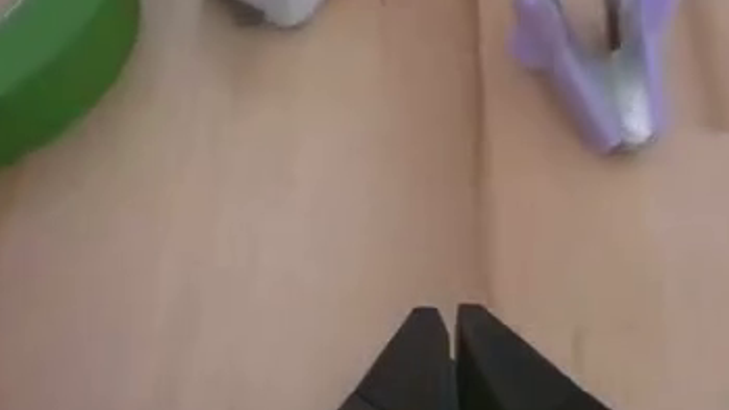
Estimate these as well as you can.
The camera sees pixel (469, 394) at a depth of 8.2 cm.
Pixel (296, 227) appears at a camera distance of 17.8 cm.
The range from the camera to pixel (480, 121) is 19.9 cm.
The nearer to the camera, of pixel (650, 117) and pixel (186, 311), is pixel (186, 311).
